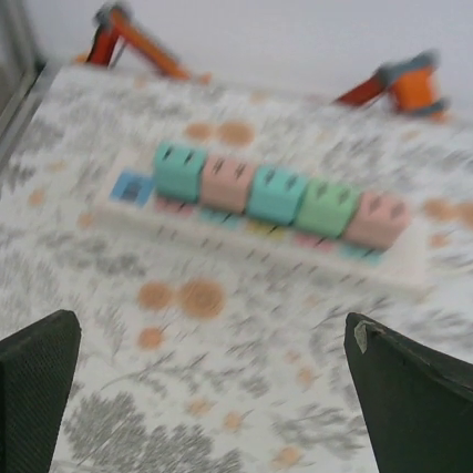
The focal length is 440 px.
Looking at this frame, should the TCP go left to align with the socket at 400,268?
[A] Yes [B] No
B
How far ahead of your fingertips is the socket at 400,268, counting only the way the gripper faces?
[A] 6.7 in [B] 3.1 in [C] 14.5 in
A
